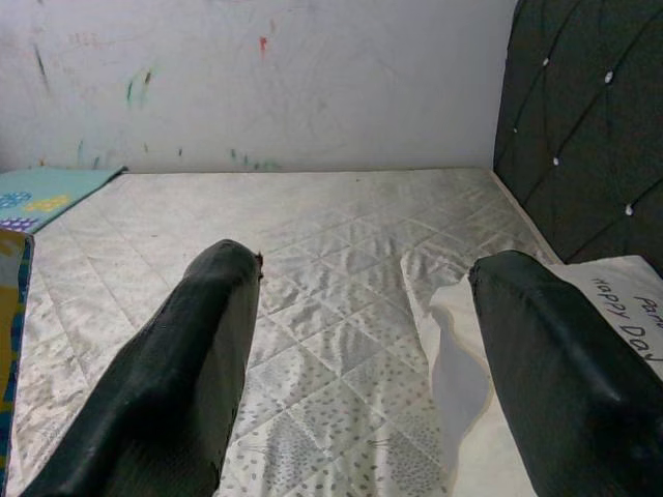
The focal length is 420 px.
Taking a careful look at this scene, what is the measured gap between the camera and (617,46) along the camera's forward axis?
2.153 feet

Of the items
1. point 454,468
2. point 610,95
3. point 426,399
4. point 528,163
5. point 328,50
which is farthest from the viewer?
point 328,50

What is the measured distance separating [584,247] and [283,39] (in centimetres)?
94.4

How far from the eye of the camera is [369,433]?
535mm

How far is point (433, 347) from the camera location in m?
0.554

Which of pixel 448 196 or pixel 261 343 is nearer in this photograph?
pixel 261 343

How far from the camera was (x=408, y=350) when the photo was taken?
0.655 metres

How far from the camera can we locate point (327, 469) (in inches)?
19.51

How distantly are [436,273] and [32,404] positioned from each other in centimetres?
68.8

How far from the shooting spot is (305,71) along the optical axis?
123.2 cm

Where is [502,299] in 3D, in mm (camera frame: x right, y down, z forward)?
(36, 11, 87)

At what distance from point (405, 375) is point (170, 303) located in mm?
588

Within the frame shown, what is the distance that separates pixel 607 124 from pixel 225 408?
2.608ft

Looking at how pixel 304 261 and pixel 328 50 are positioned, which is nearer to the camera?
pixel 304 261

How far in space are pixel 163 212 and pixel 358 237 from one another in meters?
0.547

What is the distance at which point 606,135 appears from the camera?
68.3cm

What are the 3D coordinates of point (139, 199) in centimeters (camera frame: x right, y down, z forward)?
(-55.4, -13.2, 123.3)

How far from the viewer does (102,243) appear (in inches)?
39.62

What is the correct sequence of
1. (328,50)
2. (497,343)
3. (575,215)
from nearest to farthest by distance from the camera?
(497,343), (575,215), (328,50)

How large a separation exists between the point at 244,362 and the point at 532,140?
1026 millimetres

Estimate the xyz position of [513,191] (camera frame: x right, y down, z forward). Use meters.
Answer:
(0.471, -0.138, 1.085)

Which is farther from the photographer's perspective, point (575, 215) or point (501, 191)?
point (501, 191)

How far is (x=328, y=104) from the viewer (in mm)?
1264
